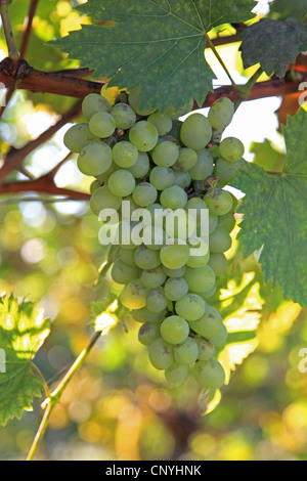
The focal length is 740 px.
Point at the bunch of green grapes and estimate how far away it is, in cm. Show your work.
Pixel: (165, 251)
Edge pixels: (136, 89), (202, 386)
Apparent size = √((202 - 136)² + (386 - 89)²) = 304 px
Real size ≈ 16.5 cm
Depth = focal length × real size / apparent size = 740 × 16.5 / 304 = 40.2 cm
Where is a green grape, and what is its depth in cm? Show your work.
Pixel: (195, 131)
Edge pixels: (194, 149), (198, 113)
Apparent size = √((198 - 194)² + (149 - 113)²) = 36 px
Real size ≈ 2.0 cm
Depth = focal length × real size / apparent size = 740 × 2.0 / 36 = 41.1 cm
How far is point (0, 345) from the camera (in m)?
0.473
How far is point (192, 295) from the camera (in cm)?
40.0
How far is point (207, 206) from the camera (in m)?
0.407
